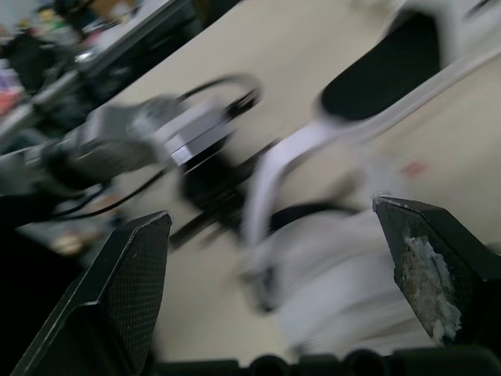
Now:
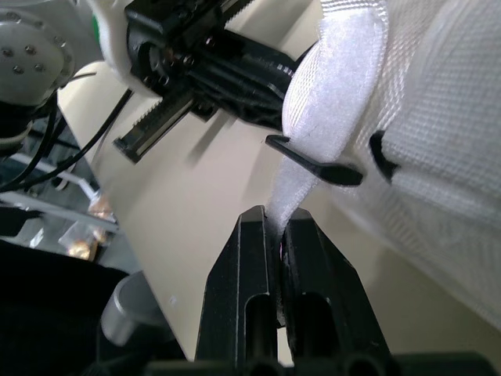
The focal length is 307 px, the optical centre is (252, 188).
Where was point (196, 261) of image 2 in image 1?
[182, 316]
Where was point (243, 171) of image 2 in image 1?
[227, 268]
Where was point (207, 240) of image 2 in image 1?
[192, 305]
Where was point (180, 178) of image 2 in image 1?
[186, 255]
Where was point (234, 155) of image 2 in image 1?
[224, 255]
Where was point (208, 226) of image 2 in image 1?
[195, 296]
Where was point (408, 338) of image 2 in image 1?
out of view
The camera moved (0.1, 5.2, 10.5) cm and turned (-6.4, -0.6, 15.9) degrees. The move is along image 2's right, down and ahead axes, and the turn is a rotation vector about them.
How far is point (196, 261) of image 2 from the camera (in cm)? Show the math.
In image 1: (182, 316)
Lens distortion: small
Corrected for the turn = (182, 316) rotated by (6.4, 0.6, -15.9) degrees = (220, 291)
Disparity in y = 291 - 261 = 30 px
Pixels from centre = 291 - 188 = 103 px
Depth = (focal length * move down - pixels from centre * move ahead) / disparity = (307 * 5.2 - 103 * 10.5) / 30 = (1596.4 - 1081.5) / 30 = 514.9 / 30 = 17.2 cm
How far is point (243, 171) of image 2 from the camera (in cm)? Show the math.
In image 1: (227, 268)
Lens distortion: small
Corrected for the turn = (227, 268) rotated by (6.4, 0.6, -15.9) degrees = (248, 236)
Disparity in y = 236 - 171 = 65 px
Pixels from centre = 236 - 188 = 48 px
Depth = (focal length * move down - pixels from centre * move ahead) / disparity = (307 * 5.2 - 48 * 10.5) / 65 = (1596.4 - 504) / 65 = 1092.4 / 65 = 16.8 cm
